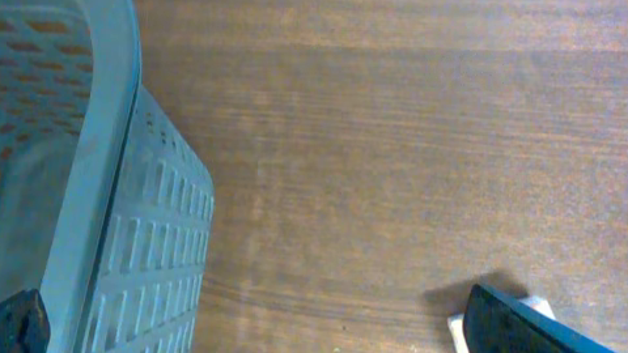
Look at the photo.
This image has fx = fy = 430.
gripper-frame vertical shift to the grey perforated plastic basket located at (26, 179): down: 14.5 cm
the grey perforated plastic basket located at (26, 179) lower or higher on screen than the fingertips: higher
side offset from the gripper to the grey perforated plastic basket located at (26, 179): left: 24.9 cm
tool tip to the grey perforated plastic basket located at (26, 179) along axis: 32.5 cm
